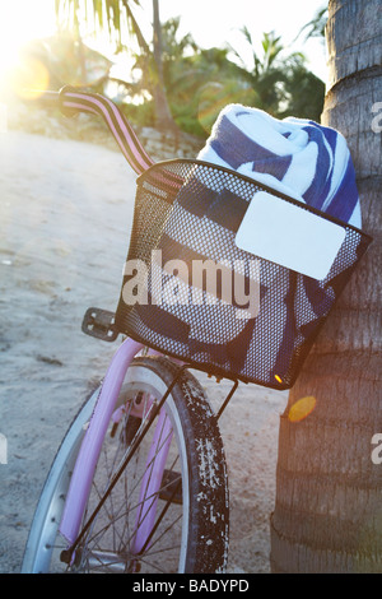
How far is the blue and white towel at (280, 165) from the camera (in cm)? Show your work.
Edges: (200, 150), (361, 220)
Physical span: about 39.2 cm
Span in the image = sqrt((361 - 200)^2 + (220 - 150)^2) = 176 px
Focal length: about 490 px
Depth = focal length * physical span / span in the image = 490 * 39.2 / 176 = 109.1 cm
